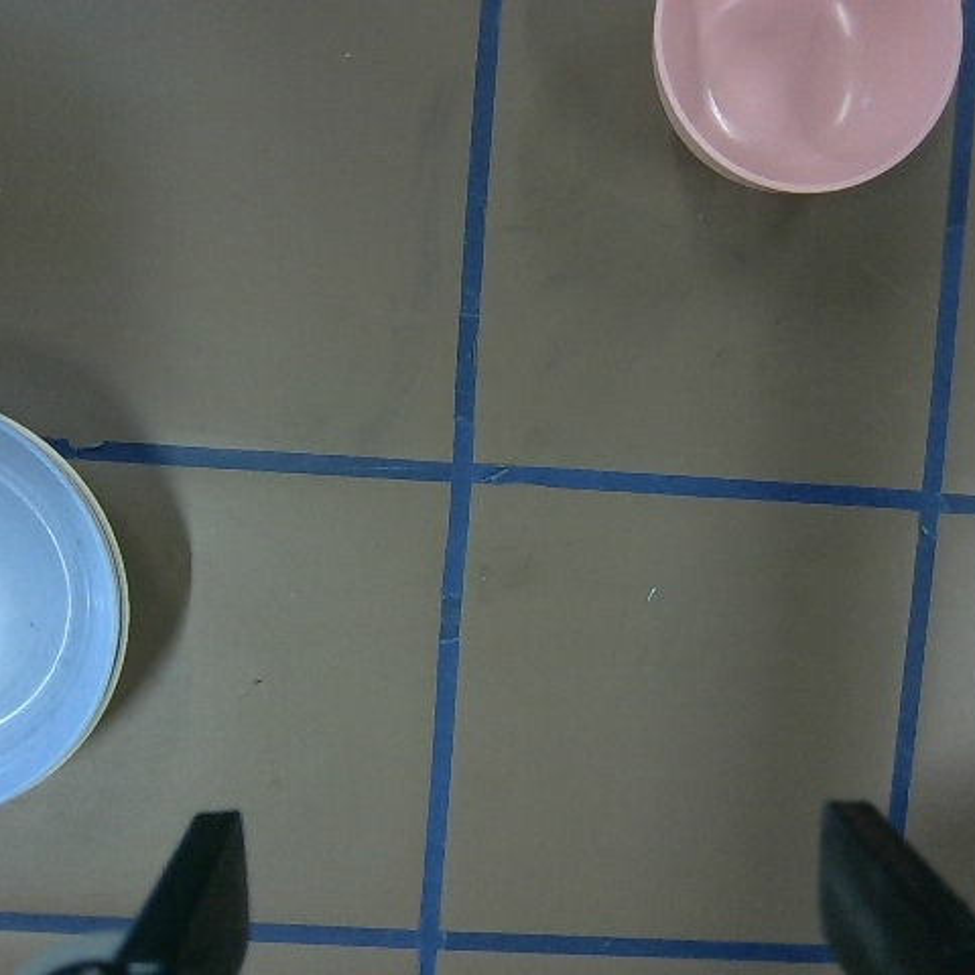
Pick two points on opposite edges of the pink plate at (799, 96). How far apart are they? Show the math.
Real size ≈ 12.7 cm
Opposite edges: (663, 96), (947, 96)
Apparent size = 947 - 663 = 284 px
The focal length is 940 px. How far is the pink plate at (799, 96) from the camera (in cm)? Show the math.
Distance = focal length × real size / apparent size = 940 × 12.7 / 284 = 42.0 cm
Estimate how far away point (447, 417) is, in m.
0.467
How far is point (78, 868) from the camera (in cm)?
47.6
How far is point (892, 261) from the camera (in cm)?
47.0
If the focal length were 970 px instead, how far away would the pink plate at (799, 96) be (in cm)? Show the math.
Distance = focal length × real size / apparent size = 970 × 12.7 / 284 = 43.4 cm
